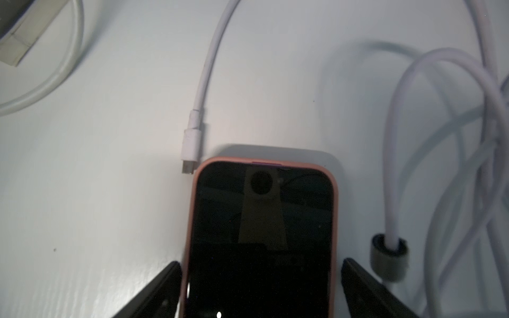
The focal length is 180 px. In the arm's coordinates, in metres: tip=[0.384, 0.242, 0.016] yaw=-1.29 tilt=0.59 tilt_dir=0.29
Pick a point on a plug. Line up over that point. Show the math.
Plug: pixel (191, 143)
Going straight down, the gripper lands at: (258, 266)
Error right in the picture ≈ -0.038 m
Error up in the picture ≈ 0.062 m
Picture right, in the arm's axes = (cos(yaw), sin(yaw)) = (cos(-1.29), sin(-1.29)) = (0.277, -0.961)
Picture up, in the arm's axes = (-sin(yaw), cos(yaw)) = (0.961, 0.277)
Move = error right * picture right + error up * picture up = -0.038 * (0.277, -0.961) + 0.062 * (0.961, 0.277) = (0.049, 0.054) m
New position = tip + move = (0.384, 0.242) + (0.049, 0.054) = (0.433, 0.296) m
Distance to move = sqrt(0.049^2 + 0.054^2) = 0.073 m
Already lined up (within 0.02 m)? 0.073 >= 0.02, so no
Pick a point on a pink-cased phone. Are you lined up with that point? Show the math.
Pink-cased phone: pixel (261, 220)
Going straight down, the gripper lands at: (258, 266)
Error right in the picture ≈ 0.002 m
Error up in the picture ≈ 0.024 m
Picture right, in the arm's axes = (cos(yaw), sin(yaw)) = (cos(-1.29), sin(-1.29)) = (0.277, -0.961)
Picture up, in the arm's axes = (-sin(yaw), cos(yaw)) = (0.961, 0.277)
Move = error right * picture right + error up * picture up = 0.002 * (0.277, -0.961) + 0.024 * (0.961, 0.277) = (0.024, 0.005) m
New position = tip + move = (0.384, 0.242) + (0.024, 0.005) = (0.408, 0.247) m
Distance to move = sqrt(0.024^2 + 0.005^2) = 0.025 m
Lined up (within 0.02 m)? 0.025 >= 0.02, so no
